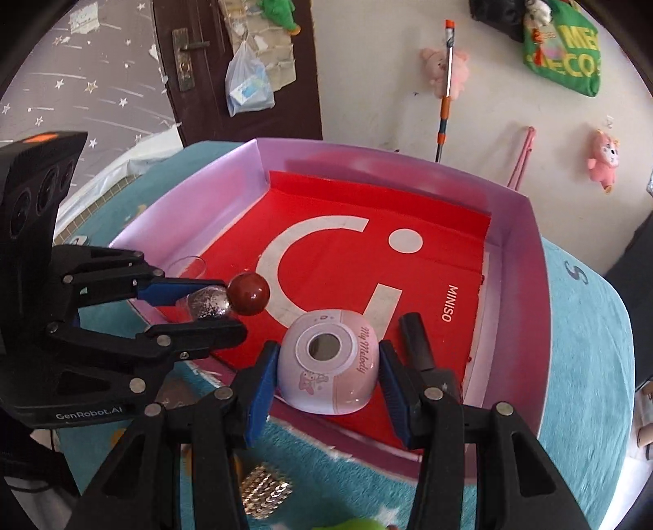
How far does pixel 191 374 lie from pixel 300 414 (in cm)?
8.7

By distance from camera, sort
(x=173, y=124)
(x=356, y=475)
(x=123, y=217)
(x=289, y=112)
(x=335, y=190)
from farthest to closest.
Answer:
(x=289, y=112)
(x=173, y=124)
(x=123, y=217)
(x=335, y=190)
(x=356, y=475)

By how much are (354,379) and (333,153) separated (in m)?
0.221

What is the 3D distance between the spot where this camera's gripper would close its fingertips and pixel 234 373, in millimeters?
75

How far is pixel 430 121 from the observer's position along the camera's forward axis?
2.879 feet

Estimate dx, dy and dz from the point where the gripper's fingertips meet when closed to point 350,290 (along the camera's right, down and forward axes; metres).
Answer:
(0.017, -0.030, 0.064)

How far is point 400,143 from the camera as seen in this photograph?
1.047 metres

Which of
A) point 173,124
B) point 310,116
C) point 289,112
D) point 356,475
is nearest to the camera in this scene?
point 356,475

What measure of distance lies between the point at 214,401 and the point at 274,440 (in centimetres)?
8.2

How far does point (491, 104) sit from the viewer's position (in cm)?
63.9

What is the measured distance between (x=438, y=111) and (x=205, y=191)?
1.061 meters

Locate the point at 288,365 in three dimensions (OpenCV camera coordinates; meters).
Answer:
(-0.017, 0.036, 0.103)

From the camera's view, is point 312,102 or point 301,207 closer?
point 301,207

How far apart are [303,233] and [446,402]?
202mm

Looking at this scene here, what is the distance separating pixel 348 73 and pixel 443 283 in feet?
4.049

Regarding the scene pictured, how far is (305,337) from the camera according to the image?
0.361 ft

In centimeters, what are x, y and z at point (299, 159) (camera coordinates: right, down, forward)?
(-3.1, -14.1, 26.0)

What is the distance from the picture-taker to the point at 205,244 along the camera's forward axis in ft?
0.800

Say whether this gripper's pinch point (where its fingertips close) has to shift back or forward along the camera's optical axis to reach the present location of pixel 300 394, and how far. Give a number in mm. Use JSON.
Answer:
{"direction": "back", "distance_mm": 33}

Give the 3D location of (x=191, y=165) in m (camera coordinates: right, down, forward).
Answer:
(-0.277, -0.240, 0.416)

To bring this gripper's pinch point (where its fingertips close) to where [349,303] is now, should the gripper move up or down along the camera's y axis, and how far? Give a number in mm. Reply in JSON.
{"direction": "up", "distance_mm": 21}

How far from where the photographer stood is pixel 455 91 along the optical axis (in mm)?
642

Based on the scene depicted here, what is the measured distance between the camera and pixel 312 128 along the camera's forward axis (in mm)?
1170

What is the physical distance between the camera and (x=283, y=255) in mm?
224

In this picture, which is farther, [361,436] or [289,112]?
[289,112]

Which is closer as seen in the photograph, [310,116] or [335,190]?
[335,190]

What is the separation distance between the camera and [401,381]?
0.274 ft
